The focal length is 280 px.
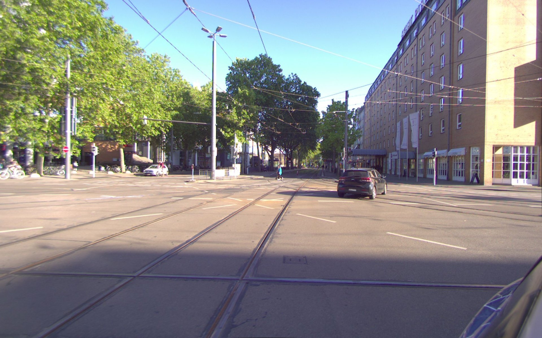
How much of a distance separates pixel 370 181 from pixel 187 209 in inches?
329

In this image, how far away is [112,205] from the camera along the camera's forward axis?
9.10 meters

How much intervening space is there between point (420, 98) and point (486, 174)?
21.1 meters

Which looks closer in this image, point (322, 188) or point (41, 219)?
point (41, 219)

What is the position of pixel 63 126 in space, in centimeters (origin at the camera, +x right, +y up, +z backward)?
(-1997, 373, -2739)

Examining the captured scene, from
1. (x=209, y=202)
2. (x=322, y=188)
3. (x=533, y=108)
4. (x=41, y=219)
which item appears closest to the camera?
(x=41, y=219)

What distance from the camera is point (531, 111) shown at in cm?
2686

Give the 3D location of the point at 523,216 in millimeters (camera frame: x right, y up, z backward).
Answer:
(7848, -1503, -8592)

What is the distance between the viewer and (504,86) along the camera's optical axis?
26942 mm

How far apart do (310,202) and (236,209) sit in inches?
128

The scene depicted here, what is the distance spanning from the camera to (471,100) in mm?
30053

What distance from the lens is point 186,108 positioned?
55.5 m

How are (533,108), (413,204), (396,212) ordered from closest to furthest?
(396,212) → (413,204) → (533,108)

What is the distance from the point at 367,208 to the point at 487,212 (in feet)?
12.6

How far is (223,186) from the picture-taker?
1790 centimetres

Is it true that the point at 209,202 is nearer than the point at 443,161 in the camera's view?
Yes

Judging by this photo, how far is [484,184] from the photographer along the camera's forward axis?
25983 millimetres

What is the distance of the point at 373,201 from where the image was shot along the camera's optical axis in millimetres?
11328

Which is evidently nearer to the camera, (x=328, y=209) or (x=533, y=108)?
(x=328, y=209)

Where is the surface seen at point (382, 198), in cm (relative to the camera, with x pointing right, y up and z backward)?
(518, -141, -1256)

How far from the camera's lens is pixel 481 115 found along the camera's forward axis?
1108 inches

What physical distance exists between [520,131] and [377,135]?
49.6m

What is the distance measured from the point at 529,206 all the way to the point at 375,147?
233ft
